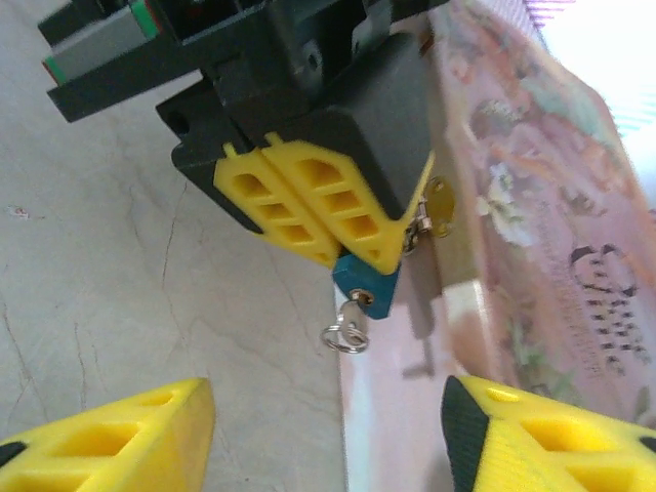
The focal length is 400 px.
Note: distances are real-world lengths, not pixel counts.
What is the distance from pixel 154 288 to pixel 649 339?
214 mm

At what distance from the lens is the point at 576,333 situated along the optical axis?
0.15 metres

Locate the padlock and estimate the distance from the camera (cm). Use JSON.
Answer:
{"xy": [363, 290], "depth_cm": 12.2}

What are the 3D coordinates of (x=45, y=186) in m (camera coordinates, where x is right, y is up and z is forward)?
(-0.102, 0.023, 0.146)

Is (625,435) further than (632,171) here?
No

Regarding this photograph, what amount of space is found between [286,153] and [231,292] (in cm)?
9.7

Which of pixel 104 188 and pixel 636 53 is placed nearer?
pixel 104 188

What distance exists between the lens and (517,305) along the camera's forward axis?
132mm

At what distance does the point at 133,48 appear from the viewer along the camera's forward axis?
0.261 ft

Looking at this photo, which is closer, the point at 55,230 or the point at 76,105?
the point at 76,105

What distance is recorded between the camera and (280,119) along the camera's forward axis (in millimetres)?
80

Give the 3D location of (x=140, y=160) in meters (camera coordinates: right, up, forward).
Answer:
(-0.077, 0.037, 0.169)

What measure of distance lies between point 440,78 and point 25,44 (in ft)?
0.54

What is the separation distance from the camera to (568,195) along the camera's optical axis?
0.600ft

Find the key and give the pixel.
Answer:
[349,330]

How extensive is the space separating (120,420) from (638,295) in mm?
219

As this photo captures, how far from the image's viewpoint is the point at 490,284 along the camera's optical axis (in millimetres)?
128

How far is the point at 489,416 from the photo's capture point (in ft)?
0.23

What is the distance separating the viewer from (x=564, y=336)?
0.14 meters
